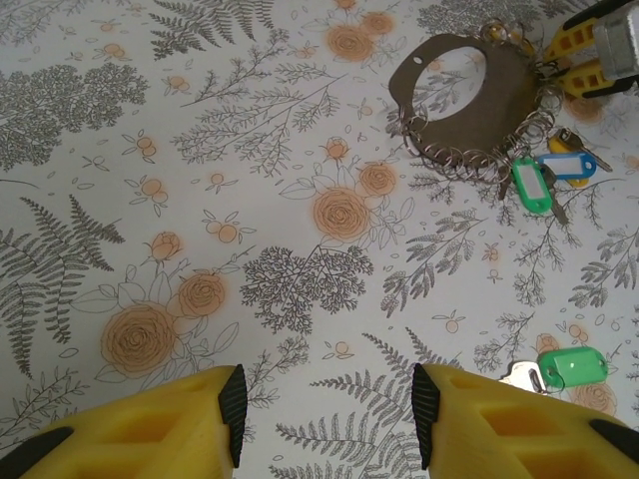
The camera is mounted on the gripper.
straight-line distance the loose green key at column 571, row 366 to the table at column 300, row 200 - 0.207 m
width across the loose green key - 0.023 m
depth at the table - 0.271 m
